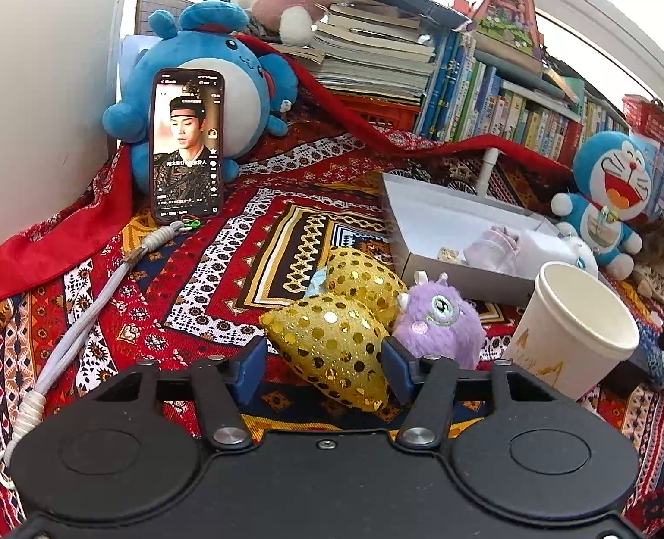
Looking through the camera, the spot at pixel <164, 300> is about 212 millimeters away.
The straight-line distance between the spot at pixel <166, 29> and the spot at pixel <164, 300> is 310 millimeters.
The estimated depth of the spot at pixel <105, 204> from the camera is 273 millimeters.
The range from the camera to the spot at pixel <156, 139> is 271 millimeters.
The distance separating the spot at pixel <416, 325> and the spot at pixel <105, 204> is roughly 319 millimeters.
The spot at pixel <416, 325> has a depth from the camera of 178 millimeters.
